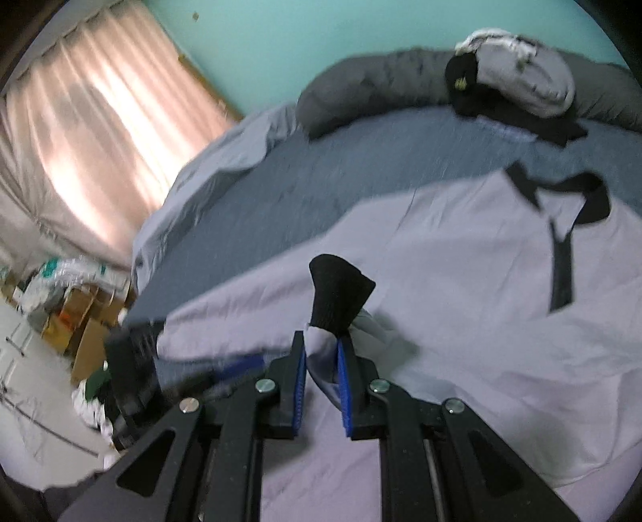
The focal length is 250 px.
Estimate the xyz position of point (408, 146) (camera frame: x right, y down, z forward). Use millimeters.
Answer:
(158, -233, 383)

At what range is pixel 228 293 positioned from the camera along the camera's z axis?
1.068 feet

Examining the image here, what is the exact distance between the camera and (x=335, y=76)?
60.1 centimetres

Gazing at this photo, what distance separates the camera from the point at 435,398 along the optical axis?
0.143 metres

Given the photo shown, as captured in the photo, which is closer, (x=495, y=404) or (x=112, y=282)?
(x=495, y=404)

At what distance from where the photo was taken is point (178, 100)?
1182mm

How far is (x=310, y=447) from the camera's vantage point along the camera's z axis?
15.9cm

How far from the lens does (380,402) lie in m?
0.072

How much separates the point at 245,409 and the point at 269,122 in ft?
3.973

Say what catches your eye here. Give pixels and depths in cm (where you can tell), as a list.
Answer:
- sleeve (321, 353): 10.6 cm
- jacket (461, 281): 17.7 cm
- pink curtain (88, 133)
- cuff (341, 292): 11.3 cm

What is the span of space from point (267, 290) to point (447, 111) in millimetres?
558

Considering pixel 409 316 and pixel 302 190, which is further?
pixel 302 190

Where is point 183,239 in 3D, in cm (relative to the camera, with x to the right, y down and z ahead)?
(-42.0, -10.9, 66.5)

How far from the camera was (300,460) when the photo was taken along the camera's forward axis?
15.4cm

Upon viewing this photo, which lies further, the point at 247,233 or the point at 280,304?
the point at 247,233

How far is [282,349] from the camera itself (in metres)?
0.240

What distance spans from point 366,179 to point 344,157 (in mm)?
146

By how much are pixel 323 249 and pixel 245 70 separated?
5.093ft
